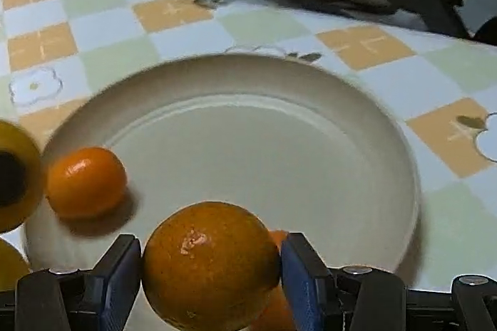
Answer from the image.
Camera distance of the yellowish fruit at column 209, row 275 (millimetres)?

128

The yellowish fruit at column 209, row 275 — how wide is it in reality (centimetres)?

3.5

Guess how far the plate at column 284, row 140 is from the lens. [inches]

11.7

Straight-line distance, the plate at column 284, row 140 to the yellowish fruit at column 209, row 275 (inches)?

6.9

